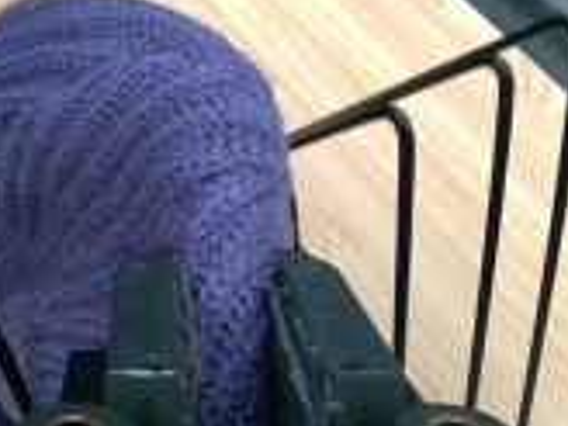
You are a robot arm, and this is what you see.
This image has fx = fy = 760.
Input: Identify the one closer to the camera: the spot at pixel (x=344, y=420) or the spot at pixel (x=268, y=1).
A: the spot at pixel (x=268, y=1)
B: the spot at pixel (x=344, y=420)
Output: B
Input: Range to the spot at pixel (x=510, y=209)?
A: 13 cm
B: 23 cm
C: 39 cm
D: 7 cm
Output: C
Input: Let me know the depth of the spot at pixel (x=126, y=355).
A: 8 cm
B: 3 cm
C: 1 cm
D: 2 cm
Output: A
